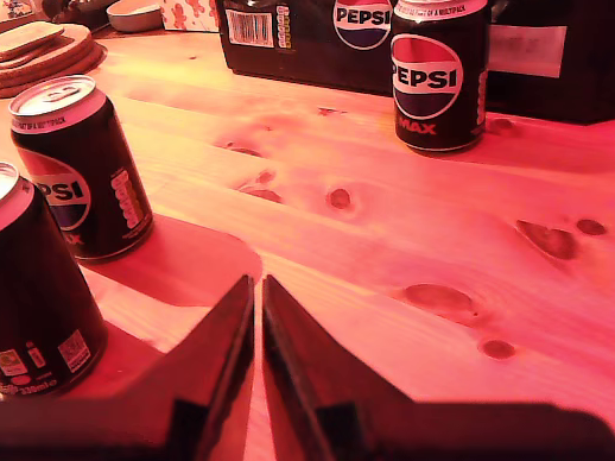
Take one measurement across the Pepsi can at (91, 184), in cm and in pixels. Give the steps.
Actual span: about 12.2 cm
Edge pixels: (44, 82), (122, 250)
Apparent span = sqrt((122 - 44)^2 + (250 - 82)^2) = 185 px
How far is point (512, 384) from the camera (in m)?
0.25
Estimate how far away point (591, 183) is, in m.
0.35
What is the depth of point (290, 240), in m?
0.36
